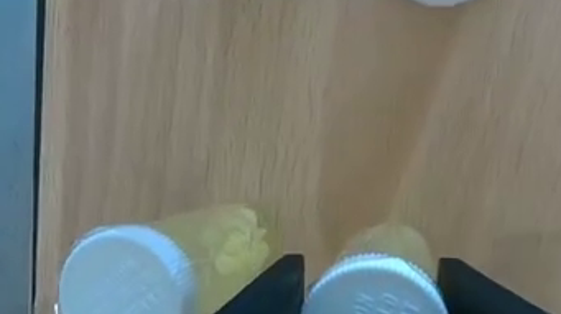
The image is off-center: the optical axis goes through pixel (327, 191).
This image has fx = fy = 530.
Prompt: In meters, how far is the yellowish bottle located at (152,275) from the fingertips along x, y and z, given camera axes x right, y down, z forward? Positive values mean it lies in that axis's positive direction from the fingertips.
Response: -0.043, -0.003, -0.009

